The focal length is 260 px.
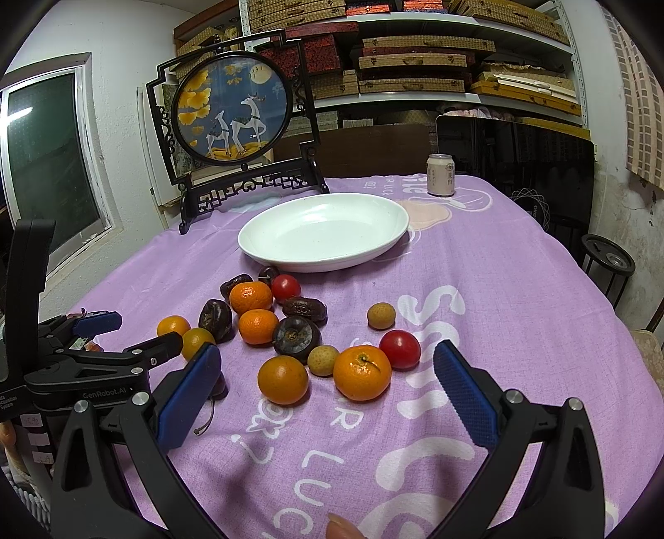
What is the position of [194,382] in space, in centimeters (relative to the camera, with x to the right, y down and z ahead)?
(-5.2, 4.3, 8.2)

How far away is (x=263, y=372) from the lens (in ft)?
0.537

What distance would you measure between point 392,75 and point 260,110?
881 mm

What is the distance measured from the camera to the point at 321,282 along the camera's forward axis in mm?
300

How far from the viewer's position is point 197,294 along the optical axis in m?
0.310

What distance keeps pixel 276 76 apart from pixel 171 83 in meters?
1.342

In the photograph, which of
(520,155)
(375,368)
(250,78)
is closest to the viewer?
(375,368)

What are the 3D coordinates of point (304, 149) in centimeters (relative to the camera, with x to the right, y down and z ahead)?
(-6.1, -30.9, 59.9)

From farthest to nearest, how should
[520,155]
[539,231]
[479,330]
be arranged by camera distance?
[520,155] → [539,231] → [479,330]

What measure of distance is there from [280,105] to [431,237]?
1.573ft

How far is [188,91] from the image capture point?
1.423ft

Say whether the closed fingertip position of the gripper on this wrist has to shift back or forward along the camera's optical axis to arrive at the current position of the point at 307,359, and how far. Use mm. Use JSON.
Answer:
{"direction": "forward", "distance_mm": 67}

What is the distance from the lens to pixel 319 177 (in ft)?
2.001

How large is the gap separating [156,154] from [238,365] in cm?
156.0

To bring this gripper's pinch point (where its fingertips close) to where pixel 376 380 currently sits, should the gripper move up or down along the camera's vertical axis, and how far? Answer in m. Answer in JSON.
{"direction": "down", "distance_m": 0.035}

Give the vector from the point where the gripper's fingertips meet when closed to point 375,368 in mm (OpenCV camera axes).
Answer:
(29, 26, 25)

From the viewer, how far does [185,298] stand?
30.6cm

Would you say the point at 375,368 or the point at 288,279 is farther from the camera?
the point at 288,279

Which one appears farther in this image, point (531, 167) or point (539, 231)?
point (531, 167)

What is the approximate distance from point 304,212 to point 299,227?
4.4 cm

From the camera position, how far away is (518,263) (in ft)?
0.845

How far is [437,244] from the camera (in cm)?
33.0

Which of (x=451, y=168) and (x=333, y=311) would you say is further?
(x=451, y=168)

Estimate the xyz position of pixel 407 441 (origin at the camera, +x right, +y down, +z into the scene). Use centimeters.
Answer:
(5.0, 10.9, 13.1)

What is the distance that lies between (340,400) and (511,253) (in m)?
0.283

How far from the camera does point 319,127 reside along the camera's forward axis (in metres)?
1.195

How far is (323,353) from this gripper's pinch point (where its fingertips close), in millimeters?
61
